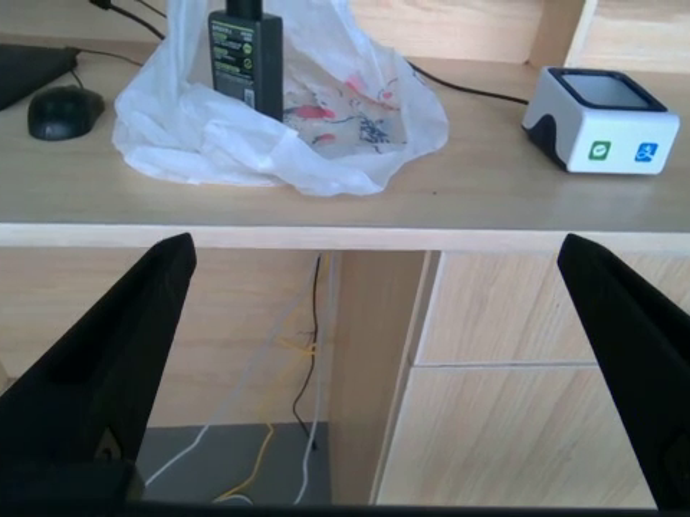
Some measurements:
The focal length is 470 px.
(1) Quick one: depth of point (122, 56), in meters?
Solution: 0.63 meters
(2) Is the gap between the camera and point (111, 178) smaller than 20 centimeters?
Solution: no
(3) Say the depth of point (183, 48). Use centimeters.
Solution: 40 centimeters
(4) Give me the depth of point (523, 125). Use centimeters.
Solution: 50 centimeters
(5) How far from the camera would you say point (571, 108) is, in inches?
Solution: 17 inches
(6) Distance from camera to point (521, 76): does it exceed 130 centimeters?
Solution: no
